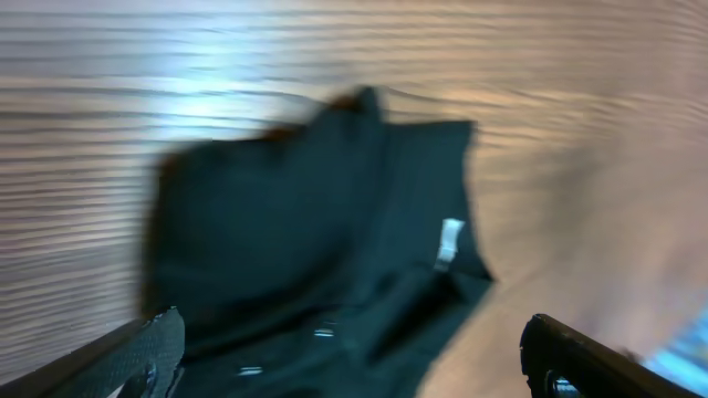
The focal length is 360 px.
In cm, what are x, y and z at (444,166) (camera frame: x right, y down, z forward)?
(5.5, -2.1, 22.3)

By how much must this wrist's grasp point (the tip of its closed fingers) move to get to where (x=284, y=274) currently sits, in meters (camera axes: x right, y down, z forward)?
(-0.033, 0.002, 0.078)

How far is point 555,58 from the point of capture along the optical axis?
321mm

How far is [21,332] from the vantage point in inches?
5.91

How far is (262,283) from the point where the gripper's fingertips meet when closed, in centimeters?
8.6

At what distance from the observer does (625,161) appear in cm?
43.1

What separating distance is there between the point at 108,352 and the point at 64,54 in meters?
0.14

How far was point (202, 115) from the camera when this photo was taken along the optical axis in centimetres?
17.4

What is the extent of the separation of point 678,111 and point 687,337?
61.2 cm

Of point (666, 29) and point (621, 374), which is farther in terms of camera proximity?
point (666, 29)

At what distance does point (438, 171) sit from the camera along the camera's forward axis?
0.22 metres

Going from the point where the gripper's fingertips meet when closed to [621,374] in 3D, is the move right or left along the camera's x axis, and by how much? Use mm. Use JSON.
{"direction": "right", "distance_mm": 48}

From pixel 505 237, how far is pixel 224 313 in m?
0.25

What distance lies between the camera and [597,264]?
1.430 feet

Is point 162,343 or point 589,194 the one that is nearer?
point 162,343

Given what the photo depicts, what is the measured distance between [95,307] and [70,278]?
1.8 cm

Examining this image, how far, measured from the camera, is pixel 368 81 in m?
0.22

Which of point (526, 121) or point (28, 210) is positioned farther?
point (526, 121)

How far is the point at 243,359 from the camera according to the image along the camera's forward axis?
0.545ft

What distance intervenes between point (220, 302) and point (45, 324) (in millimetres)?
73

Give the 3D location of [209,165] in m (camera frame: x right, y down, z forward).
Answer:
(-0.063, -0.015, 0.156)

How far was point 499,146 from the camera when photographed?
0.30 metres

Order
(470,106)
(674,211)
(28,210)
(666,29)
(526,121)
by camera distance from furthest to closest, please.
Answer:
(674,211) → (666,29) → (526,121) → (470,106) → (28,210)

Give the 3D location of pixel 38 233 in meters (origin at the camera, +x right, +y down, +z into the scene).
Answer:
(-0.132, 0.014, 0.148)

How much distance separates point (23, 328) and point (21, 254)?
3.2 cm

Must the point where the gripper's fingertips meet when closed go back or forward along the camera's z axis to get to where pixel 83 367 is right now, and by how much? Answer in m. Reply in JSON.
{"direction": "back", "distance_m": 0.033}

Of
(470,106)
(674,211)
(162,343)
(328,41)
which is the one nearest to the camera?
(162,343)
